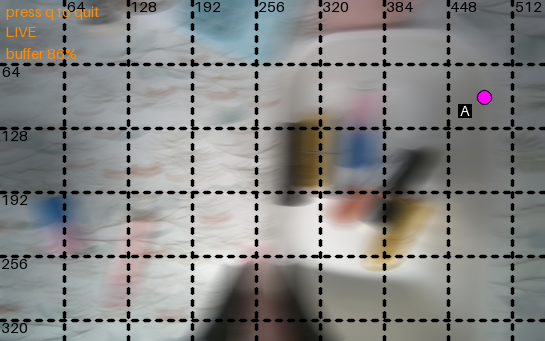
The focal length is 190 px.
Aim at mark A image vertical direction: up
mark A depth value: 14.5 centimetres
